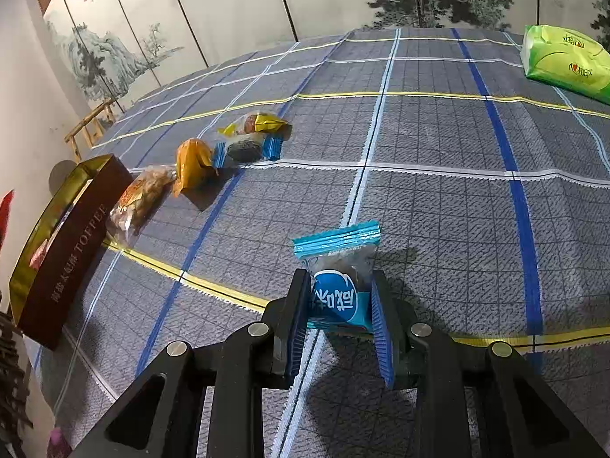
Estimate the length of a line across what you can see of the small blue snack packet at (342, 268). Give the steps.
Real size ≈ 4.5 cm
Endpoints: (335, 229), (353, 330)
Size in pixels = √((353 − 335)² + (330 − 229)²) = 103 px
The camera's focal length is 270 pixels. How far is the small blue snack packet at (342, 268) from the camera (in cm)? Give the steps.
Depth = focal length × real size / size in pixels = 270 × 4.5 / 103 = 11.8 cm
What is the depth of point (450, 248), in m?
0.132
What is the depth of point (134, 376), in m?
0.111
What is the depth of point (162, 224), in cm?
19.9
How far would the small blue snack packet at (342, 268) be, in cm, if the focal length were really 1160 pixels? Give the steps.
Depth = focal length × real size / size in pixels = 1160 × 4.5 / 103 = 50.7 cm
